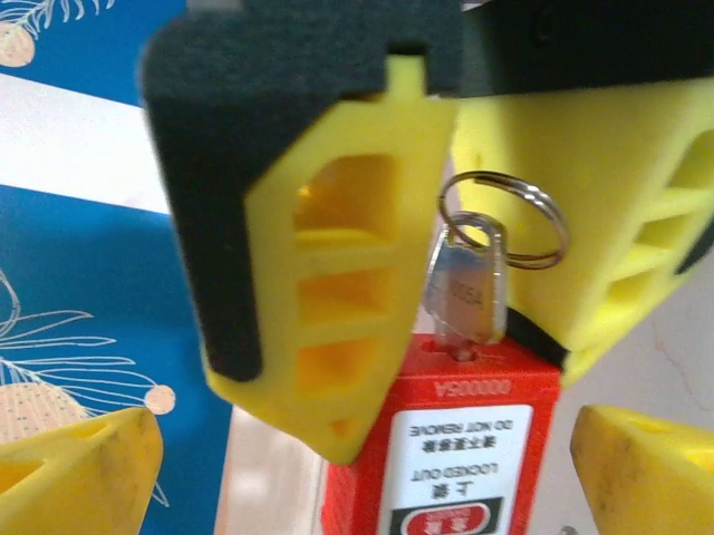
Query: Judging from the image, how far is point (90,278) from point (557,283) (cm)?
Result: Close to 56.5 centimeters.
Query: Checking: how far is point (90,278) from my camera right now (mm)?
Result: About 517 millimeters from the camera.
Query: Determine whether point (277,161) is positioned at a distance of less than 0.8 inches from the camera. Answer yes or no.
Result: No
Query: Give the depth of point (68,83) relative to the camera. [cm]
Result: About 51.6 centimeters from the camera.
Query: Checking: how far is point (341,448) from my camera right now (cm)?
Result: Maybe 6.9 centimeters.
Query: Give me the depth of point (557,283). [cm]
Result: Around 7.3 centimeters.
